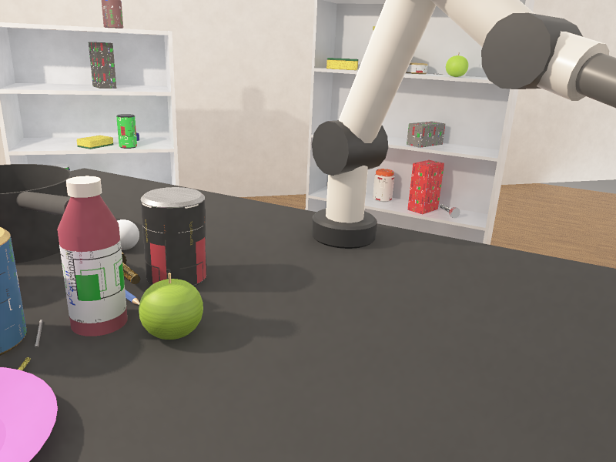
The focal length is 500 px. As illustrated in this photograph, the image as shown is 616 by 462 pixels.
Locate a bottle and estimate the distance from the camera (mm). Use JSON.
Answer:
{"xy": [92, 260], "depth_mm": 475}

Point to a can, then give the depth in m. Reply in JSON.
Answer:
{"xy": [175, 235], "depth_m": 0.574}

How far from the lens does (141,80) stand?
207.3 cm

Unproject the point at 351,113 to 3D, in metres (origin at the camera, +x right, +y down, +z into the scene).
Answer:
(0.060, -0.162, 0.691)

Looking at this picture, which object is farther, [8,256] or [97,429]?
[8,256]

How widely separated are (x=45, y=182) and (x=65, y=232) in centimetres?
36.0

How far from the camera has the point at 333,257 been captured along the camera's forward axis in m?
0.718

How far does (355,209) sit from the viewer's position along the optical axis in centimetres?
75.2

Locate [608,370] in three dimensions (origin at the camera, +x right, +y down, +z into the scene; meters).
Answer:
(0.292, 0.136, 0.485)

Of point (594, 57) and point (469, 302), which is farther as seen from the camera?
point (469, 302)

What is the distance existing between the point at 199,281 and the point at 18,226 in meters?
0.248

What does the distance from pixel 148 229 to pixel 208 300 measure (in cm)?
10.8

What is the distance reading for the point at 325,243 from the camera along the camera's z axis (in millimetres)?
756

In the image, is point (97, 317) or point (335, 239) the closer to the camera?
point (97, 317)

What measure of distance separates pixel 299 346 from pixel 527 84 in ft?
1.191

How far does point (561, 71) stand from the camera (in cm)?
50.4

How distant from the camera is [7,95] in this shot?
1804mm

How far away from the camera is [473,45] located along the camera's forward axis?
171.2 centimetres

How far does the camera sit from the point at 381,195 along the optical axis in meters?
1.929
